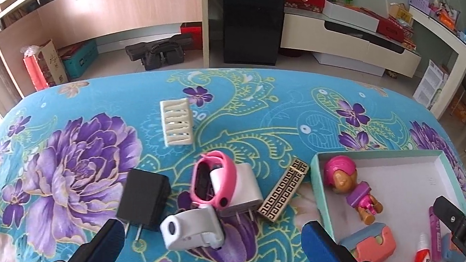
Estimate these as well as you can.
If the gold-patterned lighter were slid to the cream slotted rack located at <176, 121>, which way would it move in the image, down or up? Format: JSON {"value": "up"}
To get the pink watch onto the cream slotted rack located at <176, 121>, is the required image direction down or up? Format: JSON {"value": "up"}
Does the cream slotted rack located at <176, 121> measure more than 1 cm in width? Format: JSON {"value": true}
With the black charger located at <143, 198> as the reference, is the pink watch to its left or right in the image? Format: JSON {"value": "right"}
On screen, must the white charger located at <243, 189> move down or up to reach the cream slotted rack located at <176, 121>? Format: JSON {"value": "up"}
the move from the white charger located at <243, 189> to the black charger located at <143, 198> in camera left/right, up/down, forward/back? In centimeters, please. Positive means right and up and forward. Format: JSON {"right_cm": -9.2, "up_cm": -0.8, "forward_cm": -0.8}
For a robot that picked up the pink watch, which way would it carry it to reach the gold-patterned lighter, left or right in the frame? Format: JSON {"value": "right"}
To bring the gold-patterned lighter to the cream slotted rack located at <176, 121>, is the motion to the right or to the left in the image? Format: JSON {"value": "left"}
